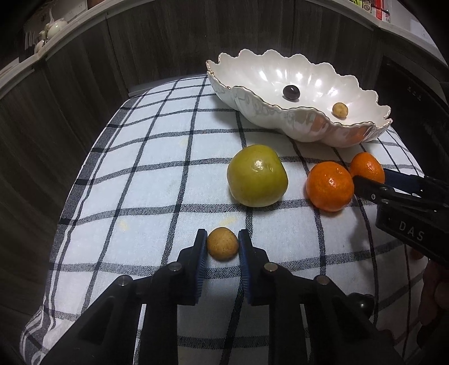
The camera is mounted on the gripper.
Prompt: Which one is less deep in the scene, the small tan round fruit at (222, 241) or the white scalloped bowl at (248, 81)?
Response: the small tan round fruit

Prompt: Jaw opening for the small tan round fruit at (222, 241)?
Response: 2.2 cm

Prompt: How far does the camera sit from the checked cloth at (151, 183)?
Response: 15.9 cm

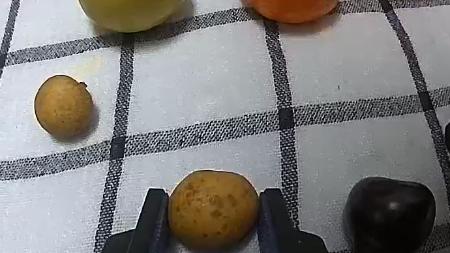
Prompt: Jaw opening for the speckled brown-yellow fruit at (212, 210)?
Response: 2.5 cm

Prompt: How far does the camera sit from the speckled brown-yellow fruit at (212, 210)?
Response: 10.7 cm

